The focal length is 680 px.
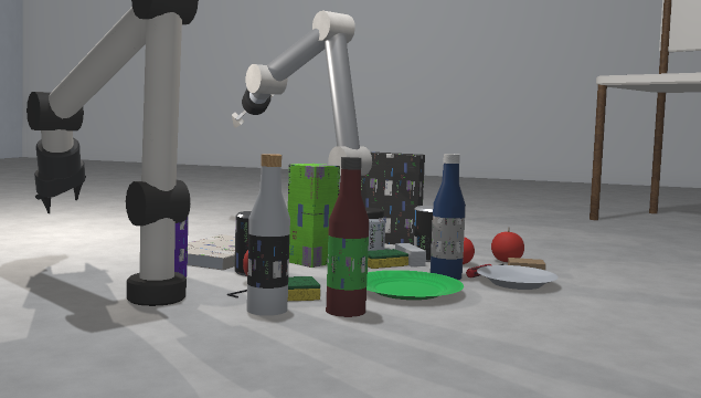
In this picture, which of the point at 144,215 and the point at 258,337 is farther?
the point at 144,215

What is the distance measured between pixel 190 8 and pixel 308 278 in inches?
18.13

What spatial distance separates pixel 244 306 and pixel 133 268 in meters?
0.34

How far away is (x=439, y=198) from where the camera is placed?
49.30 inches

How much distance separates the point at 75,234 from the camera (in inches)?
62.59

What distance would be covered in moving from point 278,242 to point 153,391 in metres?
0.32

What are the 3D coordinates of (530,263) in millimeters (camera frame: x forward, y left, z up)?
(1322, -349, -125)

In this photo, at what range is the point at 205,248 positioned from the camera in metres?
1.36

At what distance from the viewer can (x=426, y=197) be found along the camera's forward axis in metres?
2.68

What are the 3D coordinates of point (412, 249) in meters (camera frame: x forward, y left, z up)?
(1.384, -0.125, -0.102)

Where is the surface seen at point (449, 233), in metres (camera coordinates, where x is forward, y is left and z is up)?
(1.245, -0.182, -0.064)

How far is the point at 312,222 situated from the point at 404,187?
344mm

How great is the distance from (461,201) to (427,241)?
185 millimetres

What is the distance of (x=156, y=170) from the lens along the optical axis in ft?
3.33

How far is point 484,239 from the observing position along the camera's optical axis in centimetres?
172.9

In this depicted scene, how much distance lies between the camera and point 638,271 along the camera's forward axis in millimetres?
1397

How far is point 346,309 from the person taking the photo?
99.9 centimetres

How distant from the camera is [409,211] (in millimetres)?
1588

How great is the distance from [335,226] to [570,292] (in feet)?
1.55
